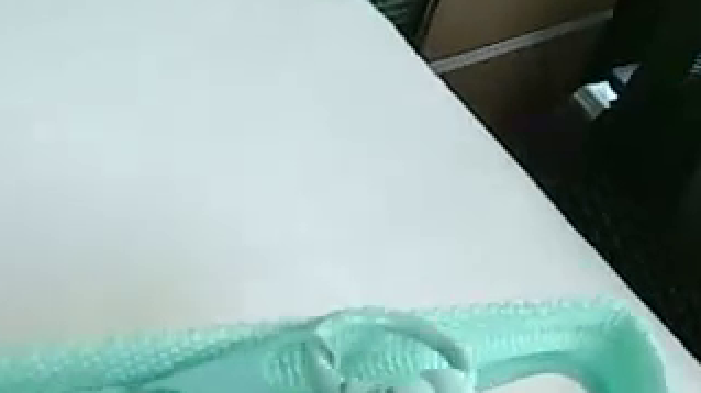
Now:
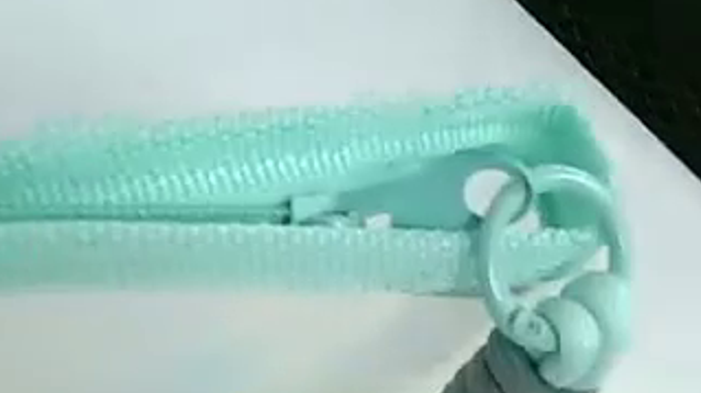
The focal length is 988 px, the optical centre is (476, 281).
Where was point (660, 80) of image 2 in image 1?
[692, 289]
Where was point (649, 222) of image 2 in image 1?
out of view
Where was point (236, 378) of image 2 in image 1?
out of view
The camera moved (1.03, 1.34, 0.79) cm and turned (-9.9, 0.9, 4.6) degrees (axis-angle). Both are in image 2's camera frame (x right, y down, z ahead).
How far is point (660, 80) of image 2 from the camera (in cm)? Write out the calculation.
Match in image 1: (692, 289)
Lens distortion: small
With the camera's turn undone = (692, 289) rotated by (9.9, -0.9, -4.6) degrees = (672, 100)
Parallax in y = 100 − 80 = 20 px
Pixels from centre = 100 − 281 = -181 px
Depth = (focal length × move down − pixels from centre × move ahead) ÷ parallax = (988 × 1.34 − (-181) × 0.79) ÷ 20 = (1323.92 − (-142.99)) ÷ 20 = 1466.91 ÷ 20 = 73.3 cm
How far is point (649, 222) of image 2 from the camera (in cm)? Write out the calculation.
Match in image 1: out of view, so can't triangulate
Depth by eye ≈ 44.9 cm
